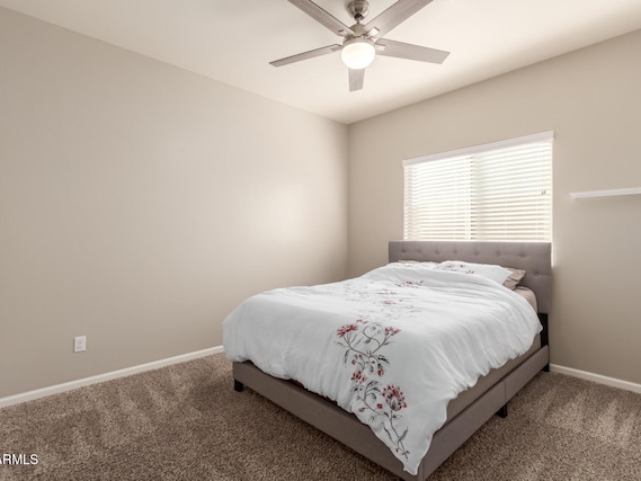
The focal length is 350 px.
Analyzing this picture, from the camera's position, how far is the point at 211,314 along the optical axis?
3352 millimetres

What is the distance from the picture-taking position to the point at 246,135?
11.7ft

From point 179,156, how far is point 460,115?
107 inches

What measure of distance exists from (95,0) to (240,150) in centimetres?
158

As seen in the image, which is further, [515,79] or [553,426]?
[515,79]

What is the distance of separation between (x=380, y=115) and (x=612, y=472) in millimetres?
3714

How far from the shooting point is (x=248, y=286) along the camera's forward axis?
142 inches

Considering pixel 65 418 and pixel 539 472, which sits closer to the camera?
pixel 539 472

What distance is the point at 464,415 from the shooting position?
1.69 m

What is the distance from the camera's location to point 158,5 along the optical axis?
2249mm

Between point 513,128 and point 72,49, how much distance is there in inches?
142

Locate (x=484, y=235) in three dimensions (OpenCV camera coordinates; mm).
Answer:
(1588, -43, 3393)

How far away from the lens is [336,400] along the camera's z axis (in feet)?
5.61

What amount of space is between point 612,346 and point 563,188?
1257mm

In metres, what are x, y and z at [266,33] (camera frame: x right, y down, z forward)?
(-0.39, -1.50, 2.54)

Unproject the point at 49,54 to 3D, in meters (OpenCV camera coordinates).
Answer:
(-1.90, -1.30, 2.44)

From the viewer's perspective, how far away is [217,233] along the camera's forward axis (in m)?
3.36

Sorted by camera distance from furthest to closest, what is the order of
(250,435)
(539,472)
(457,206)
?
1. (457,206)
2. (250,435)
3. (539,472)

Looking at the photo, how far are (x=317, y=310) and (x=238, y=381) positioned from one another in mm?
910

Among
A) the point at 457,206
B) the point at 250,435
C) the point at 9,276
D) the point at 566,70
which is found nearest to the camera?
the point at 250,435

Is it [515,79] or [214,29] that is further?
[515,79]

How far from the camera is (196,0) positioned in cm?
221

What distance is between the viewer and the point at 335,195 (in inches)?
176
